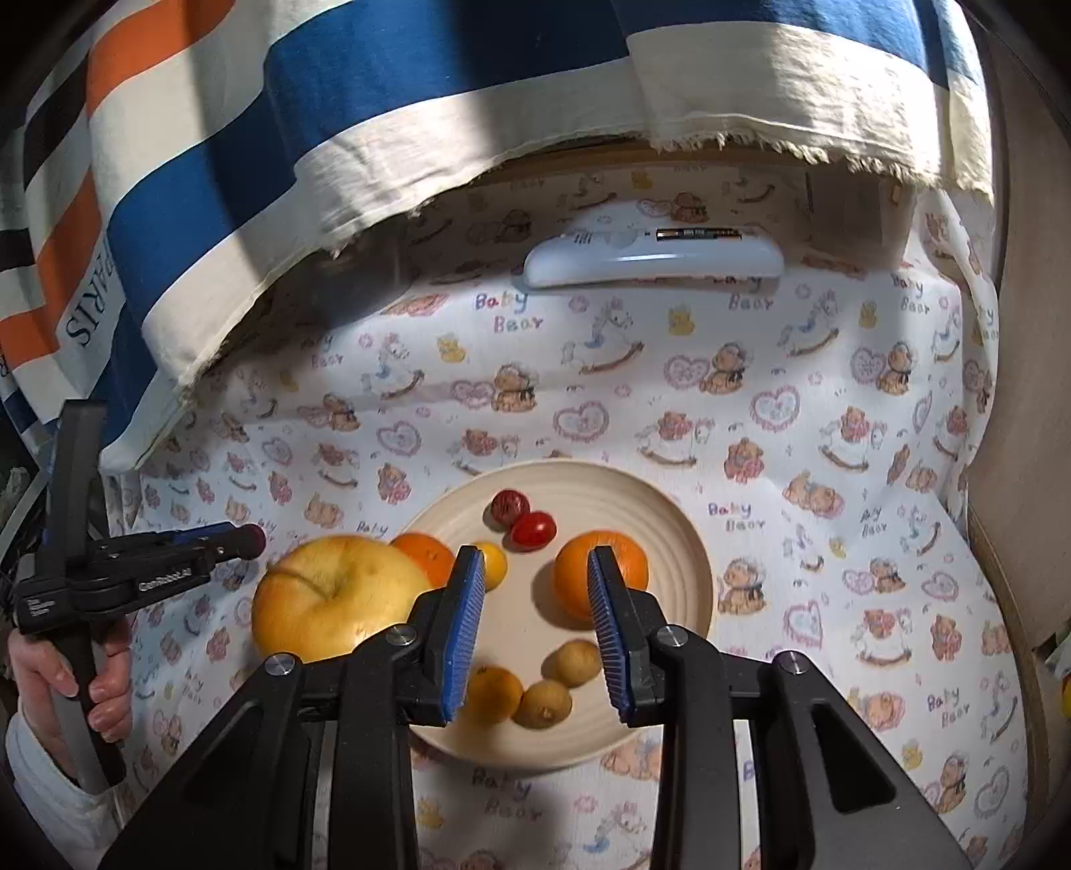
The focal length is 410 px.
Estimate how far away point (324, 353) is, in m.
0.242
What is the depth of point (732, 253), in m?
0.168
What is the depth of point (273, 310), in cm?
32.5
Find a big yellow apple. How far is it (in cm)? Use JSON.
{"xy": [335, 596], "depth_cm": 14.2}
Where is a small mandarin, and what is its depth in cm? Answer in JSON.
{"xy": [496, 697], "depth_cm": 16.6}
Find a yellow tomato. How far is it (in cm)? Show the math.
Pixel: (496, 559)
Endpoints: (488, 541), (499, 585)
Apparent size = √((499 - 488)² + (585 - 541)²) = 45 px
Actual size ≈ 2.7 cm
Distance = focal length · actual size / apparent size = 410 · 2.7 / 45 = 24.6 cm
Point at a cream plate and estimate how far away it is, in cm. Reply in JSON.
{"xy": [689, 569], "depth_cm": 20.9}
